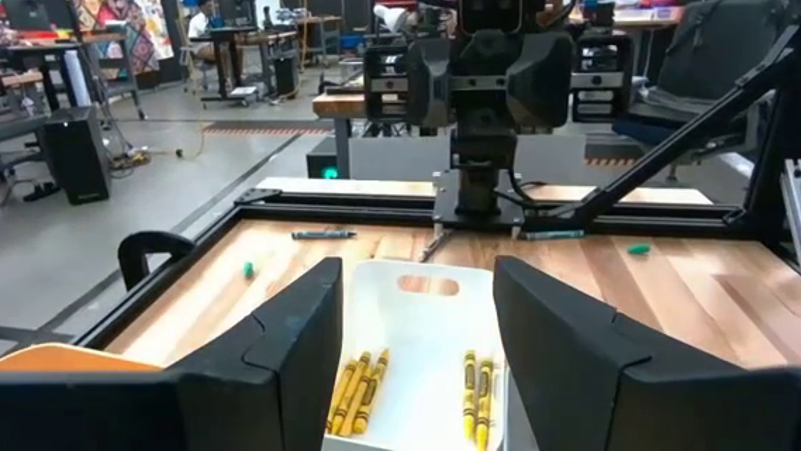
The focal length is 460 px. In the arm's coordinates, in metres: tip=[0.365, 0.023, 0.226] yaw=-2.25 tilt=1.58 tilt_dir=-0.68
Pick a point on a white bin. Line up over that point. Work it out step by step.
White bin: pixel (430, 326)
Going straight down, the gripper lands: below the picture
Offset right in the picture ~ 0.028 m
Offset up in the picture ~ 0.277 m
Picture right, in the arm's axes = (cos(yaw), sin(yaw)) = (cos(-2.25), sin(-2.25)) = (-0.628, -0.778)
Picture up, in the arm's axes = (-sin(yaw), cos(yaw)) = (0.778, -0.628)
Move = offset right * picture right + offset up * picture up = 0.028 * (-0.628, -0.778) + 0.277 * (0.778, -0.628) = (0.198, -0.196) m
Target = tip + move = (0.365, 0.023) + (0.198, -0.196) = (0.563, -0.173) m
Distance to move = sqrt(0.198**2 + (-0.196)**2) = 0.279 m
Already lined up (within 0.02 m)? 0.279 >= 0.02, so no
